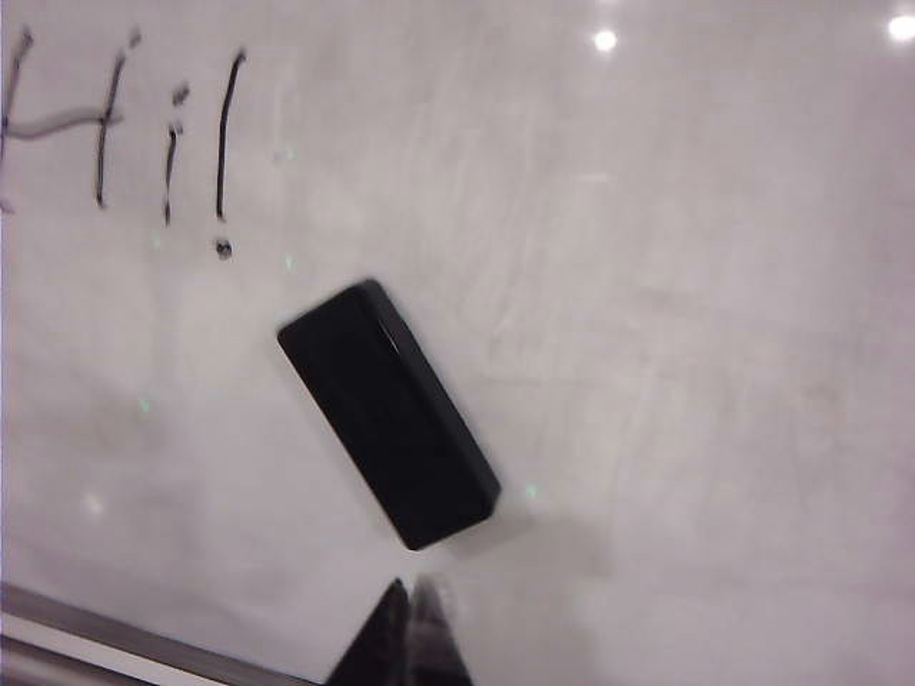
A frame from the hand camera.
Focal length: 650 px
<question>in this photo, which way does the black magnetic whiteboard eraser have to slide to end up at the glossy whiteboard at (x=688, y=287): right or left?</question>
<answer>Right</answer>
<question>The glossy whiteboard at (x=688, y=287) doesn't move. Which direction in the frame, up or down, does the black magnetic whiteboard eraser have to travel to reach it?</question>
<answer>Up</answer>
